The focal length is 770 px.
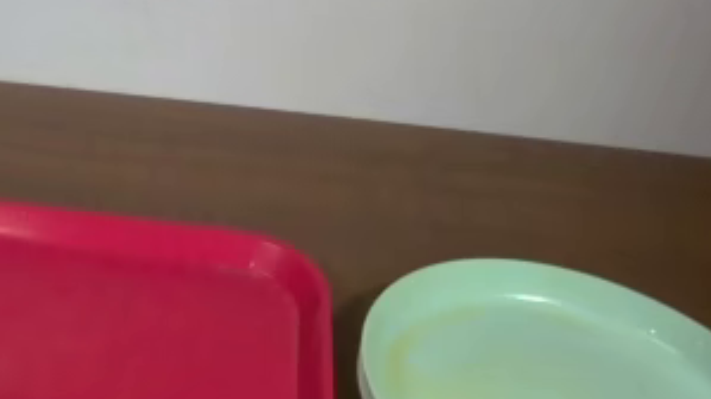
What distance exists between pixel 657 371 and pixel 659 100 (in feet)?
1.062

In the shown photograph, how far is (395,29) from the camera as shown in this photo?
0.609 meters

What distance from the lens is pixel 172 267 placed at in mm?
413

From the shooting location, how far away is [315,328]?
0.373m

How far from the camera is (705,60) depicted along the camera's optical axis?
2.125 feet

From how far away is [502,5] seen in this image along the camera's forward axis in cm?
60.8

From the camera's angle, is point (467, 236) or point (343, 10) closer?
point (467, 236)

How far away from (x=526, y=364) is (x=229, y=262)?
158 mm

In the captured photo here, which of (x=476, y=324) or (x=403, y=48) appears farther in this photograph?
(x=403, y=48)

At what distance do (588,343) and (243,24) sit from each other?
1.116 ft

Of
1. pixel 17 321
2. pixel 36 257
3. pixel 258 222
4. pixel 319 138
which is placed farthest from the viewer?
pixel 319 138

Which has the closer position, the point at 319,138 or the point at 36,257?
the point at 36,257

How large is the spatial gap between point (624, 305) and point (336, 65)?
0.294m

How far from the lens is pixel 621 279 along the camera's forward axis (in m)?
0.493

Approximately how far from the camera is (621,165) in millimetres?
648

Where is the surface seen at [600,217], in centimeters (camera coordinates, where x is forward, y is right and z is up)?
(56.2, 16.1, -1.2)

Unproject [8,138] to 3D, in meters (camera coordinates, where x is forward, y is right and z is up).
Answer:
(0.508, -0.243, 0.042)

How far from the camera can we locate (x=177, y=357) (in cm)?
35.3

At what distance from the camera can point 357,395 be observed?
1.175ft

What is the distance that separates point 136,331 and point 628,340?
0.797 ft

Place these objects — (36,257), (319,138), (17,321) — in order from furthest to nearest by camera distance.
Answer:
(319,138)
(36,257)
(17,321)

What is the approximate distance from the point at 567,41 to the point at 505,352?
0.317 metres

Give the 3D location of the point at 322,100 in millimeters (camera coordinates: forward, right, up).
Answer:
(632, -29, 80)
